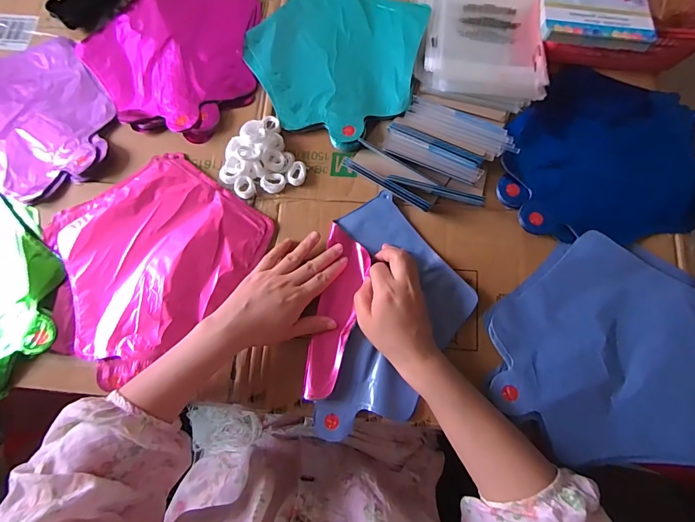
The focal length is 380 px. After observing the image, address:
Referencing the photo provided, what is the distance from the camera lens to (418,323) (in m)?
0.39

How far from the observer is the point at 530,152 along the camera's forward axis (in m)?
0.47

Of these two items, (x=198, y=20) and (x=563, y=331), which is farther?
(x=198, y=20)

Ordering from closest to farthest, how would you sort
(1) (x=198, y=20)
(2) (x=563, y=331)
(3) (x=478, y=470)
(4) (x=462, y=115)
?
(3) (x=478, y=470)
(2) (x=563, y=331)
(4) (x=462, y=115)
(1) (x=198, y=20)

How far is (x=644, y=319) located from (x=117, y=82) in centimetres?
71.6

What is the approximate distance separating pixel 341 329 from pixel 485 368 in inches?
6.44

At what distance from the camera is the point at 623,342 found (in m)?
0.41

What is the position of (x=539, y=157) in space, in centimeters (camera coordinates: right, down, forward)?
(23.5, -12.7, 46.5)

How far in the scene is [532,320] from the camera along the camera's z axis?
0.42 metres

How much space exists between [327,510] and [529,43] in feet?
1.96

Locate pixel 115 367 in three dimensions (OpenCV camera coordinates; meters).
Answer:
(-0.262, 0.120, 0.428)

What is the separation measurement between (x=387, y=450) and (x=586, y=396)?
0.848 feet

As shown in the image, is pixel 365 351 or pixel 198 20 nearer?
pixel 365 351

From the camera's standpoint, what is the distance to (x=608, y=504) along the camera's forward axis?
1432mm

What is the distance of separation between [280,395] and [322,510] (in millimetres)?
122

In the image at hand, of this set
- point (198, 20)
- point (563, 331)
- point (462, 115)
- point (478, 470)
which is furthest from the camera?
point (198, 20)

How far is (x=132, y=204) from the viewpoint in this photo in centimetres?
46.6

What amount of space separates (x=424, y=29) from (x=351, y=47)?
99mm

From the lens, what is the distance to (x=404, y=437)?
1.745 feet

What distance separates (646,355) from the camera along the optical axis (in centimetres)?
40.9

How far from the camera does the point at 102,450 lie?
32.6 cm

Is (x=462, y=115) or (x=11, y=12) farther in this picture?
(x=11, y=12)

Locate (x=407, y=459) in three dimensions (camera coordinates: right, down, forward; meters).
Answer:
(0.082, 0.274, 0.524)
